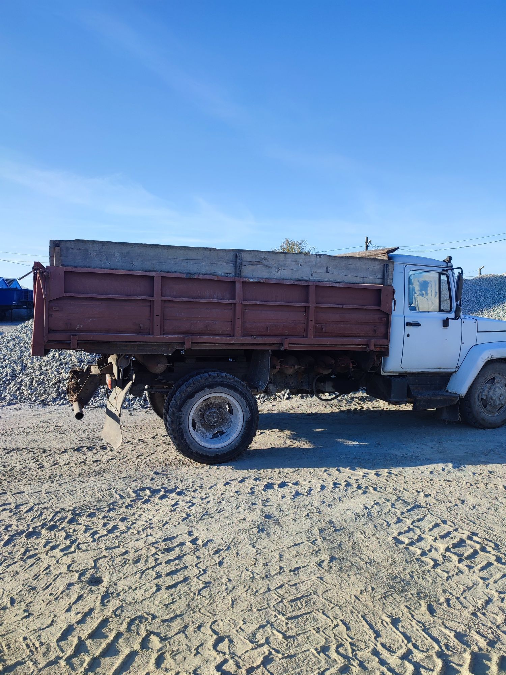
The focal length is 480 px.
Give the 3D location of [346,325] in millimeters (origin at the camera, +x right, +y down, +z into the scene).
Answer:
(1239, -154, 6402)

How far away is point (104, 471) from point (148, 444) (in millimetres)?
1246

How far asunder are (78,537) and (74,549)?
21 cm

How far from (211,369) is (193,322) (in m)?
0.70

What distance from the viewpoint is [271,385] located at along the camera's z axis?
6555 millimetres

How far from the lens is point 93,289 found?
17.8 ft

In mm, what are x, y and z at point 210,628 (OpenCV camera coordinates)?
(-240, 1639, 2721)

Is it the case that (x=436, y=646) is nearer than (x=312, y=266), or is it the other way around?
(x=436, y=646)

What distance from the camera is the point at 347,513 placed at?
4266mm

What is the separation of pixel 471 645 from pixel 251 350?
4.33 m

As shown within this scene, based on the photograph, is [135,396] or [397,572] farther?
[135,396]

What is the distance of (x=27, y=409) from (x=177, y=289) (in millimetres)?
5290

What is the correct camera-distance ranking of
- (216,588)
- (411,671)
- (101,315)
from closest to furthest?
(411,671) → (216,588) → (101,315)

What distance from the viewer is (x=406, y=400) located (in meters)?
7.20

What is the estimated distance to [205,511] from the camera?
430 centimetres

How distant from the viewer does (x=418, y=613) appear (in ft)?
9.53

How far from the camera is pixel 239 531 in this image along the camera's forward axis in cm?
390

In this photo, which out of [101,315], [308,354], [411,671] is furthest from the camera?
[308,354]

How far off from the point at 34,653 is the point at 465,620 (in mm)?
2411

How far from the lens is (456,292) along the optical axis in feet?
23.7

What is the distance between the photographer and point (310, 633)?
8.85ft

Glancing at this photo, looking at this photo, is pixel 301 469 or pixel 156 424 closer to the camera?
pixel 301 469

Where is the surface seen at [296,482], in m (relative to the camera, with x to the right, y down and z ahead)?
(0.45, 1.52, 5.07)
